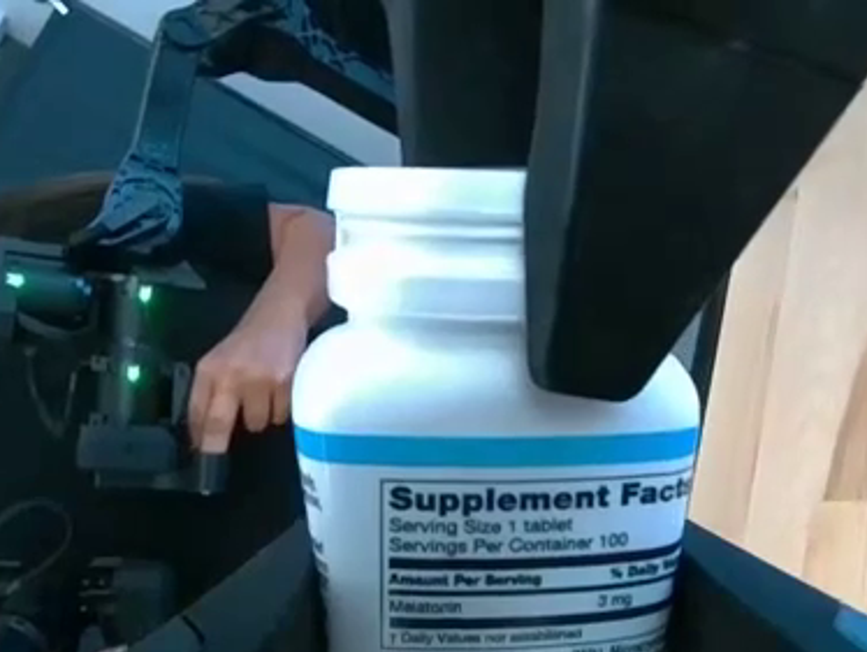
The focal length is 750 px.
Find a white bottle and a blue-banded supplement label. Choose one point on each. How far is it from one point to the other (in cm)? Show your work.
White bottle: pixel (494, 488), depth: about 8.1 cm
Blue-banded supplement label: pixel (494, 541), depth: about 8.2 cm
Offset across the image: about 0.6 cm
Depth offset = 8.2 - 8.1 = 0.1 cm
Total distance = sqrt(offset across the image^2 + depth offset^2) = sqrt(0.6^2 + 0.1^2) = 0.6 cm
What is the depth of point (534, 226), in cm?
7.4
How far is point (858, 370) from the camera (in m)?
0.45
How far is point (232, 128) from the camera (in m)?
2.24
